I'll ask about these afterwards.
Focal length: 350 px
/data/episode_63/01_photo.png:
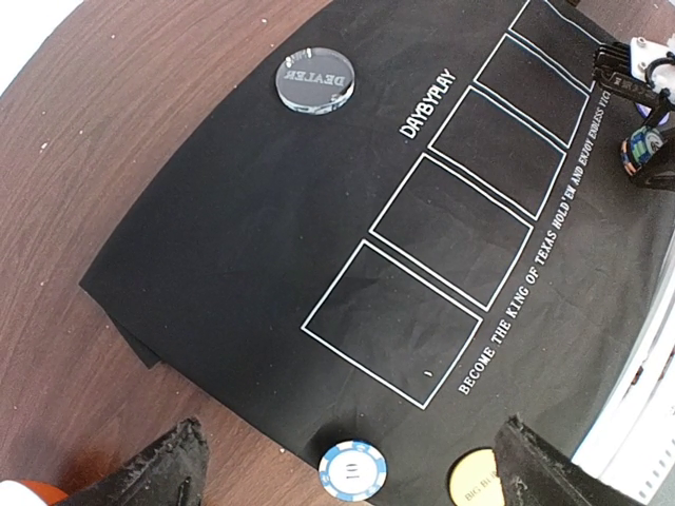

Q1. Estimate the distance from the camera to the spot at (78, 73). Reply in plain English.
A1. Around 26.5 cm.

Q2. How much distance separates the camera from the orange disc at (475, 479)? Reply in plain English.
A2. The camera is 19.9 cm from the orange disc at (475, 479).

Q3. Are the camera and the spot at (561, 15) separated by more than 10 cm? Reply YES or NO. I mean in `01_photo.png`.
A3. YES

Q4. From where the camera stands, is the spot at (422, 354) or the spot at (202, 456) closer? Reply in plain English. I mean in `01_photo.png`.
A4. That's the spot at (202, 456).

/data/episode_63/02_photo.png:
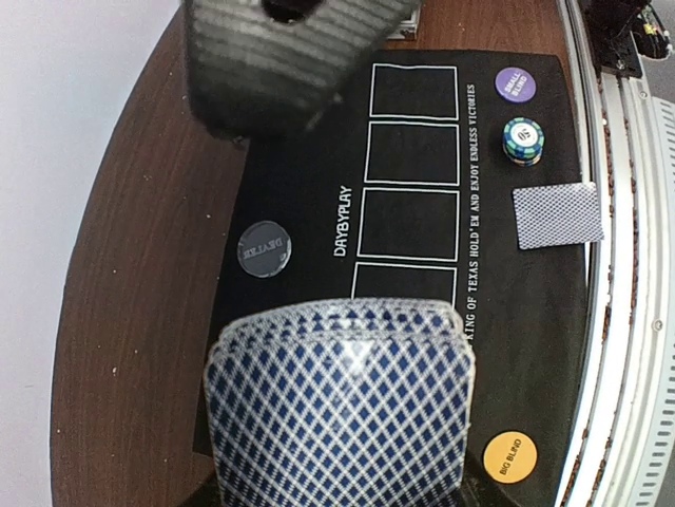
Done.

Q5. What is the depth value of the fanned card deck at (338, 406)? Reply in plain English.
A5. It's about 6.5 cm away.

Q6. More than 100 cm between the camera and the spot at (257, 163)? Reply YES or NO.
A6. NO

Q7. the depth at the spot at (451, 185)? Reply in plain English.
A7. The depth is 33.6 cm.

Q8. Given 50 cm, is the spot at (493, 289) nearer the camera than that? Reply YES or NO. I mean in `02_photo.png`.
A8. YES

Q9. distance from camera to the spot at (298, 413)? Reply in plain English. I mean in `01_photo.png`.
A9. Its depth is about 21.3 cm.

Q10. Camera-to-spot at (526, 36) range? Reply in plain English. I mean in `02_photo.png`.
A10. I'd say 35.4 cm.

